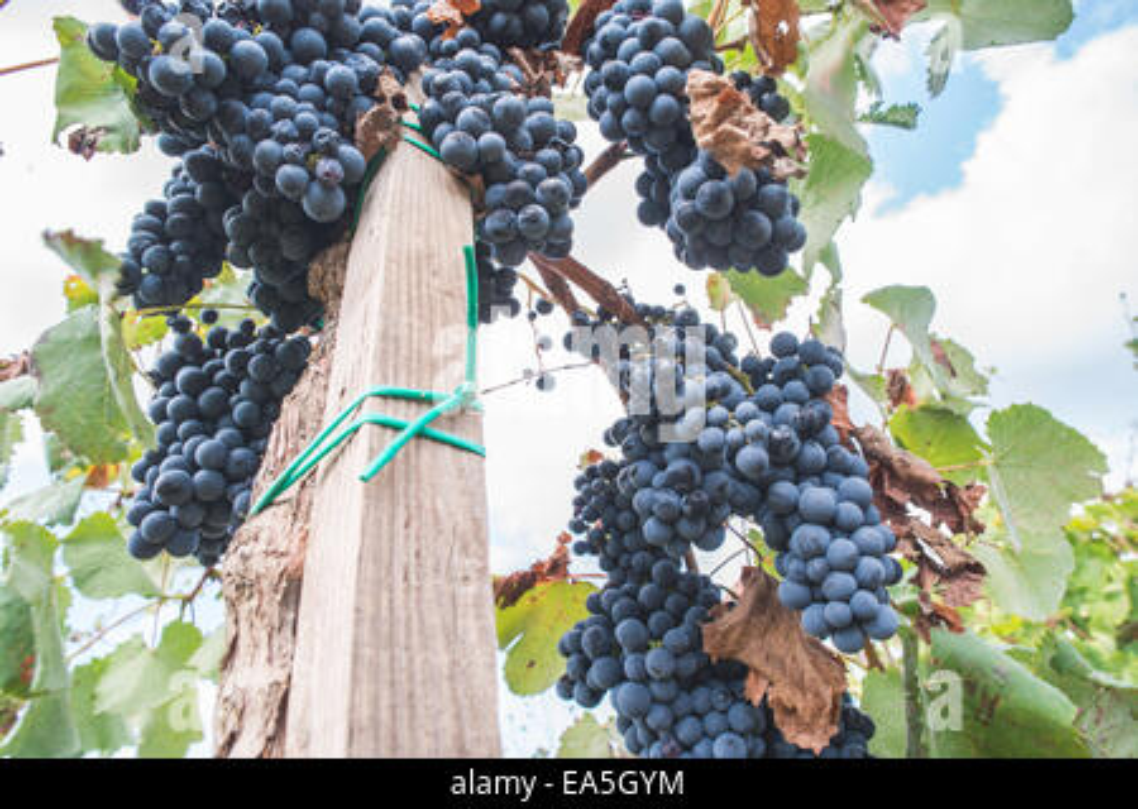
Operator: width of the grape bunch hanging at (689,509) (centimeters)? Roughly is fine. Number only.
Robot: 13
Operator: Need depth of the vine leaf at (1035,506) from the camera. In centimeters, please. Roughly is fine. Number only.
Robot: 50
Operator: What is the depth value of the dried brown leaf at (780,661) (centimeters)? Roughly is fine. Number only.
Robot: 39
Operator: If I drew a straight line from the dried brown leaf at (780,661) to the grape bunch hanging at (689,509), how long would it be (centimeters)? Roughly is fine. Number only.
Robot: 7
